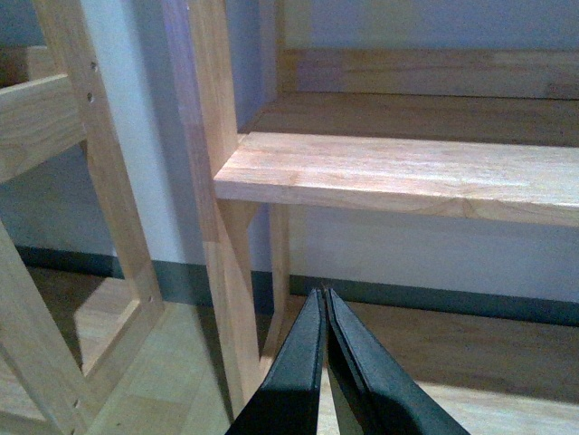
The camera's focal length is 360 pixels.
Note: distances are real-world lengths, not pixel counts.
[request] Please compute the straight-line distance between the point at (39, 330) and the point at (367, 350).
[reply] Somewhere around 52 centimeters.
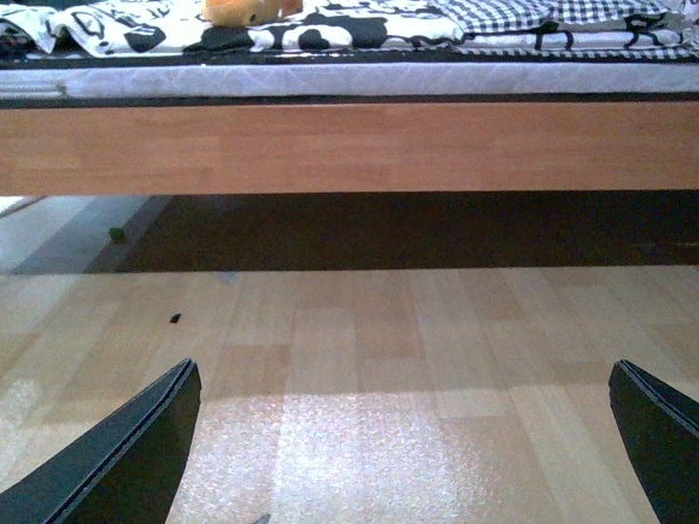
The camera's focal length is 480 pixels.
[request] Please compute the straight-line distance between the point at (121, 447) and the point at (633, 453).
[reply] Somewhere around 9 centimeters.
